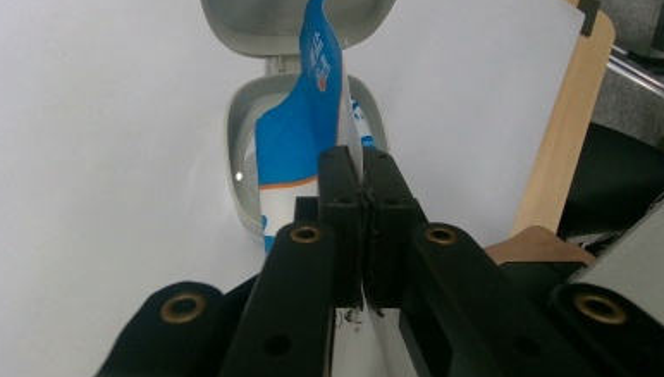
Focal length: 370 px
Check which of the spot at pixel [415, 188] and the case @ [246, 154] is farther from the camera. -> spot at pixel [415, 188]
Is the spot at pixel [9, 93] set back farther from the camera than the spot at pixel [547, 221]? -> no
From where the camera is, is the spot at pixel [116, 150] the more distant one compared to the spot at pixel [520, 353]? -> yes
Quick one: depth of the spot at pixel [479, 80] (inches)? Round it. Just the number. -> 12
